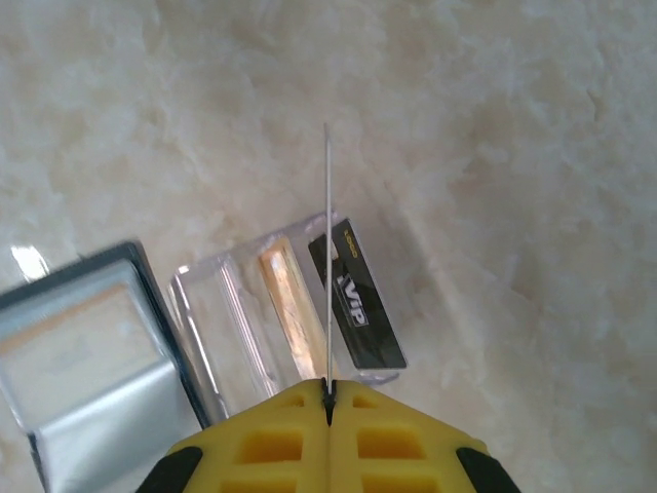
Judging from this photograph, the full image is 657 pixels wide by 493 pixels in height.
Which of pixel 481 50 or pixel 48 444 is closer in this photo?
pixel 48 444

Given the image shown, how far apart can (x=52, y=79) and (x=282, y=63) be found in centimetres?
16.7

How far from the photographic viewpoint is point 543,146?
323mm

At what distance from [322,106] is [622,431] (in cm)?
33.2

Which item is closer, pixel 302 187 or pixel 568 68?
pixel 302 187

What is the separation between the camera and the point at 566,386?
0.30 m

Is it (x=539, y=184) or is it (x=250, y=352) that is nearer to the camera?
(x=250, y=352)

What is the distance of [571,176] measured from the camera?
322 mm

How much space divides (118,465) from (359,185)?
24.9cm

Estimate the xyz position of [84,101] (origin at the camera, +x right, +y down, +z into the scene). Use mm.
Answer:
(-177, -108, 289)

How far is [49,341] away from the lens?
0.25m

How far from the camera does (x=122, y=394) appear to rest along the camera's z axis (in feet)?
0.84

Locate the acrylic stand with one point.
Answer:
[231,309]

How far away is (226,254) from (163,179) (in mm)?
70

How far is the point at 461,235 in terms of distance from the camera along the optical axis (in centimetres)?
30.5

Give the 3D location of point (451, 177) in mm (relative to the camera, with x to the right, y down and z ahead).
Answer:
(94, -57, 311)

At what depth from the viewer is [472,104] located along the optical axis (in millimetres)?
322

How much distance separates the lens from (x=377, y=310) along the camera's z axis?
217 mm
